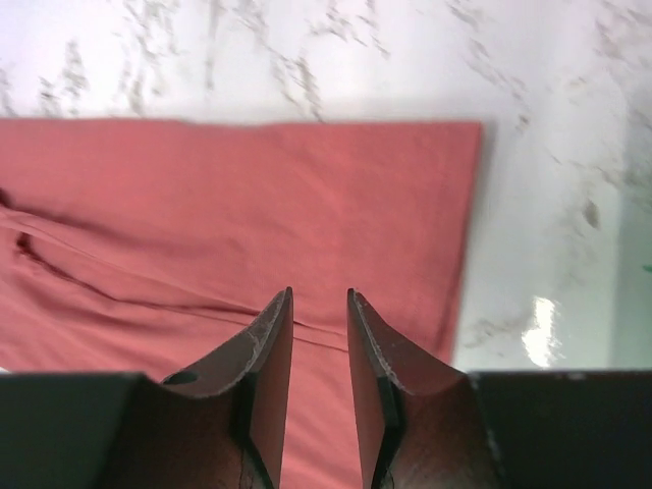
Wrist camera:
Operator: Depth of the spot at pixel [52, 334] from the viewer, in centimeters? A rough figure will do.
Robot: 35 centimeters
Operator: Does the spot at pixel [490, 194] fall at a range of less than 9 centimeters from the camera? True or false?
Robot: False
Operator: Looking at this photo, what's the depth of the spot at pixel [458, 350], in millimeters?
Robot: 215 millimeters
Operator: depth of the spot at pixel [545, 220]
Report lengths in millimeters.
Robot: 197 millimeters
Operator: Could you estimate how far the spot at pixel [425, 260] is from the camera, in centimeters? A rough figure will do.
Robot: 22 centimeters
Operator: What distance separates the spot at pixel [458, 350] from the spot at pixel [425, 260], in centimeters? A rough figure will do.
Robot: 5 centimeters
